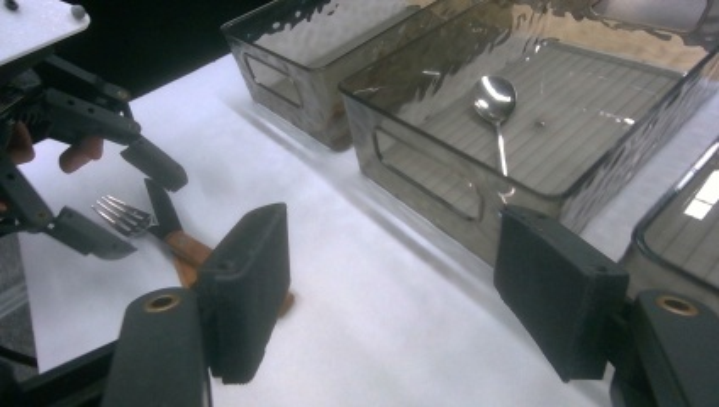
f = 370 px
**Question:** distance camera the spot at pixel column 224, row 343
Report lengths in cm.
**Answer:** ~6.7cm

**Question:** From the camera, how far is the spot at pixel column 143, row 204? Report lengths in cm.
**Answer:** ~30.8cm

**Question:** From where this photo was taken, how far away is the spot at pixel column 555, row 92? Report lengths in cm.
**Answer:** ~31.5cm

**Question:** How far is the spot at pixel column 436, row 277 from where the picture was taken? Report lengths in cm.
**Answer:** ~22.1cm

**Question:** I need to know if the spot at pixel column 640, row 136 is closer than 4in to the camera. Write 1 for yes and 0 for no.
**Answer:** 0

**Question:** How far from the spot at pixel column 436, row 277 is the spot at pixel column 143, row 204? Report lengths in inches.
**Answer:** ~9.7in

